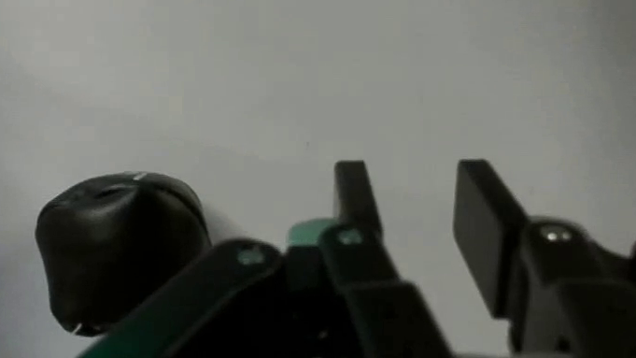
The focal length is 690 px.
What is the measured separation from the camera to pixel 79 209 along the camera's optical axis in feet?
0.65

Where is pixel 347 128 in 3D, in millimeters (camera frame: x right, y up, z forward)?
(13, 22, 293)

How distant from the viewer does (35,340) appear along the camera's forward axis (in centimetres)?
24.9

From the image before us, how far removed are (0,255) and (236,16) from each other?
0.13 meters

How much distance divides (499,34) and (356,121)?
0.09 m

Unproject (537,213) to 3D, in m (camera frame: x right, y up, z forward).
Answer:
(0.103, -0.016, 0.329)

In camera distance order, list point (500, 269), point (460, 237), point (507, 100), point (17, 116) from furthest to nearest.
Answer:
point (507, 100) > point (17, 116) > point (460, 237) > point (500, 269)

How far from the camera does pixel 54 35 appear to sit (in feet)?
0.82

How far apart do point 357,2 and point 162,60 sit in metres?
0.09

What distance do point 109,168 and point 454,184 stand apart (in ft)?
0.49

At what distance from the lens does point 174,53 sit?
0.27 metres

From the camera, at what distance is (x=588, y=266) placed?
0.387 ft

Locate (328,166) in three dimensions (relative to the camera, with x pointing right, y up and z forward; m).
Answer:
(0.004, 0.005, 0.289)

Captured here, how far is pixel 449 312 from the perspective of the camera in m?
0.31

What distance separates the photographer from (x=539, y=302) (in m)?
0.12

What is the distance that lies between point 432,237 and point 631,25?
156mm

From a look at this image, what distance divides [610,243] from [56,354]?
10.12 inches

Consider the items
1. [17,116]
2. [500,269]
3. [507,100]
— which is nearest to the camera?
[500,269]

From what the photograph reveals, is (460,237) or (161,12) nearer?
(460,237)

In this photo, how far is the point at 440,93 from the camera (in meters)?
0.31

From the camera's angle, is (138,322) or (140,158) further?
(140,158)

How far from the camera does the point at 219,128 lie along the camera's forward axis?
0.27m

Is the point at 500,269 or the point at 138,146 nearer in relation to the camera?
the point at 500,269
